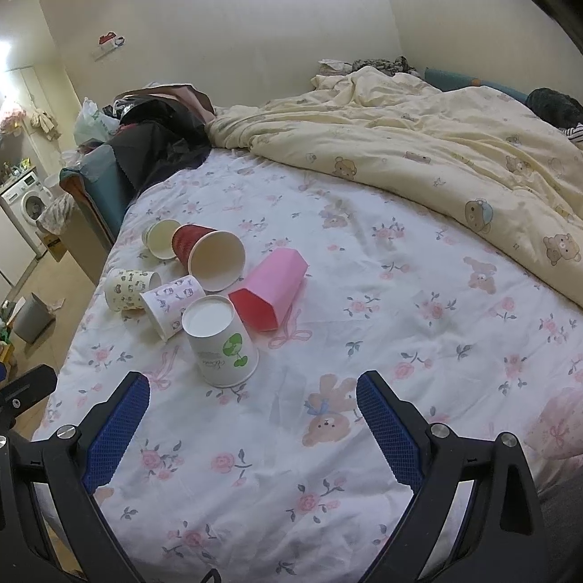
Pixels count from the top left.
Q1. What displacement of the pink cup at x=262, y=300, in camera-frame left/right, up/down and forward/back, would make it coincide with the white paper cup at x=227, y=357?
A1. left: 3.5 centimetres / down: 5.4 centimetres / back: 3.0 centimetres

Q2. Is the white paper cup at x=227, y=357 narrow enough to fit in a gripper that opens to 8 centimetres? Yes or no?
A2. yes

